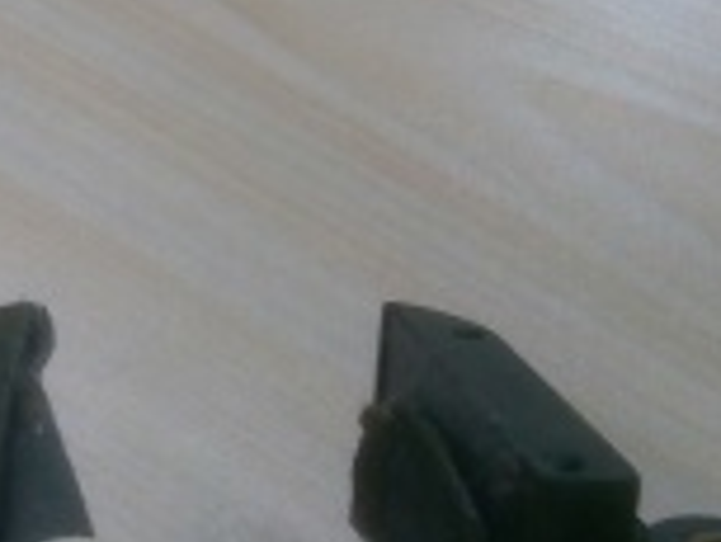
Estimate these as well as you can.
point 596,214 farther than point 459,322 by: 8 centimetres
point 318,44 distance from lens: 19 centimetres
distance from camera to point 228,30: 19 centimetres
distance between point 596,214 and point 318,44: 6 centimetres
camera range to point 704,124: 19 centimetres
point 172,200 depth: 17 centimetres
